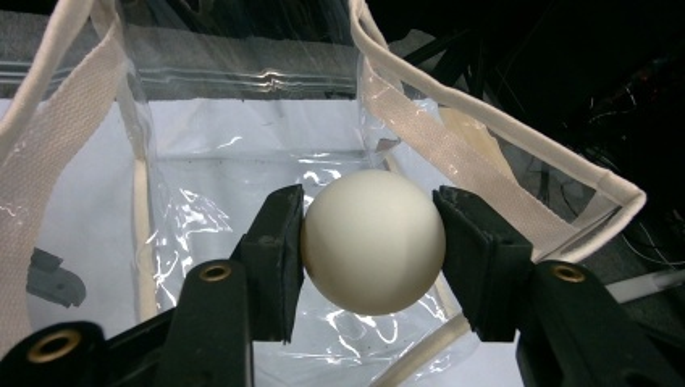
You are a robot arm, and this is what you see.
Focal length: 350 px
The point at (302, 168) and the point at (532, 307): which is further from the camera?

point at (302, 168)

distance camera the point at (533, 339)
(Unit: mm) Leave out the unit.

66

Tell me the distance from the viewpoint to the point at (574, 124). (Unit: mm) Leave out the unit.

1419

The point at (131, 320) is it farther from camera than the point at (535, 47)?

no

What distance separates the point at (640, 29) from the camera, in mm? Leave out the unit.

1057

